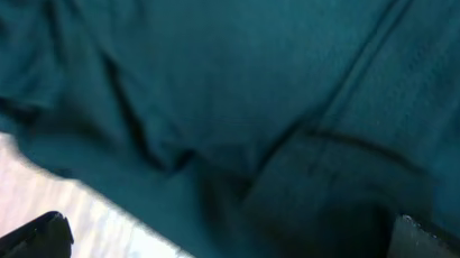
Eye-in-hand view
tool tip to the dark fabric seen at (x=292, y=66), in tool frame 1.0 in right, 0.8 in up, 2.9 in forward
